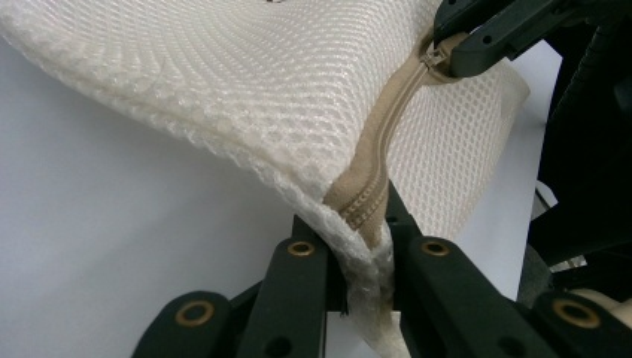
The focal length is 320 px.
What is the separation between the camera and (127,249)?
3.41 inches

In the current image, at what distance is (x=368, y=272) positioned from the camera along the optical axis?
73mm

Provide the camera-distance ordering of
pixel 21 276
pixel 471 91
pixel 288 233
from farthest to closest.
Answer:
pixel 471 91 > pixel 288 233 > pixel 21 276

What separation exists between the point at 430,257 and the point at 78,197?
0.092 m

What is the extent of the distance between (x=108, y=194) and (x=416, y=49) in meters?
0.126

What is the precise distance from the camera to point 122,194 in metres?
0.094

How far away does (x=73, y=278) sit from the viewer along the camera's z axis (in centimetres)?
7.8

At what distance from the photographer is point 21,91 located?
95 millimetres

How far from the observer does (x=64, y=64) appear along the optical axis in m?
0.083

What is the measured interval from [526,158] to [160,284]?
238mm

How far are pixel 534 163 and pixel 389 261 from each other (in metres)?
0.207

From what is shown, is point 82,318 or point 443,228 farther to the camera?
point 443,228

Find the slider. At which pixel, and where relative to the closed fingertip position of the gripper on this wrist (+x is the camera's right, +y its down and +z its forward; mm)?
(433,58), offset (38, -57, 18)

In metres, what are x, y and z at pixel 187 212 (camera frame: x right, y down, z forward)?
(-0.040, 0.010, 0.100)

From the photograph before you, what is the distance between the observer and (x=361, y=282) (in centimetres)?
7.6

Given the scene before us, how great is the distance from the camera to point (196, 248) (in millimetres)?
96

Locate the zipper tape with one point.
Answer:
(383,140)

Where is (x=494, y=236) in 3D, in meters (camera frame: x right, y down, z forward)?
(0.091, 0.029, 0.165)

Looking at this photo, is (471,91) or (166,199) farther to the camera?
(471,91)
